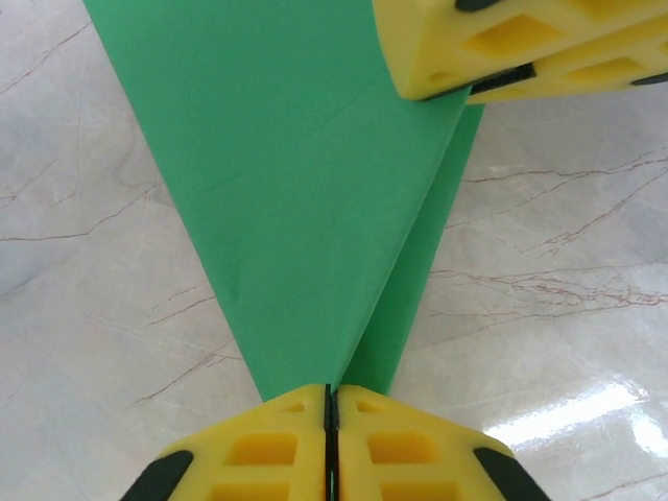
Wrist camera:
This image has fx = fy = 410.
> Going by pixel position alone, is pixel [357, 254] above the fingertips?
yes
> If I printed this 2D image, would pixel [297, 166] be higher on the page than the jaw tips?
yes
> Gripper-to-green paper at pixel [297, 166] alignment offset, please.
0.9 centimetres left, 4.5 centimetres up
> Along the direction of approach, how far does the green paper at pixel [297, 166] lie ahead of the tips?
3.9 centimetres
